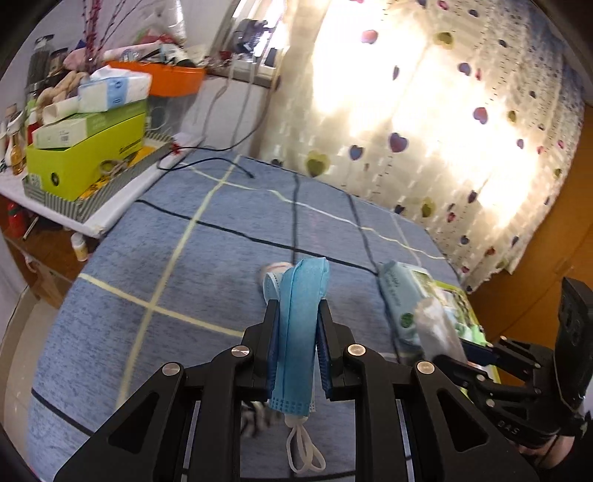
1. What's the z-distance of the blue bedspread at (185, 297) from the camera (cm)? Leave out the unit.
23.5
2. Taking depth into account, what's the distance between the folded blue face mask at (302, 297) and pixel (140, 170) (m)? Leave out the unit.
0.438
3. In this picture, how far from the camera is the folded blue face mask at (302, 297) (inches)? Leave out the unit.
4.3
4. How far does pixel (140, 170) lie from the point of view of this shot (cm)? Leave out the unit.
36.0
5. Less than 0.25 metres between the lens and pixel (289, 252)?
nope
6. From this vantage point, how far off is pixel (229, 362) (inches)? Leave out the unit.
2.8
